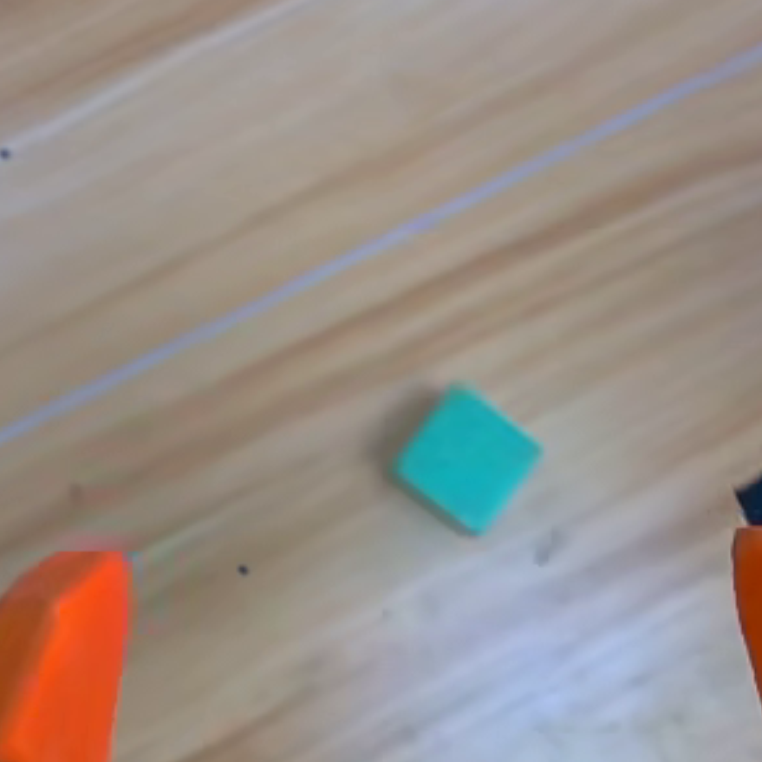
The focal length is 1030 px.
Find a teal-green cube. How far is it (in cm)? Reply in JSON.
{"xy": [466, 459], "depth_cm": 36.5}
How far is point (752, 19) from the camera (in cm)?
41.4
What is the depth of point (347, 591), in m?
0.402
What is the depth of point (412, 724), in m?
0.404
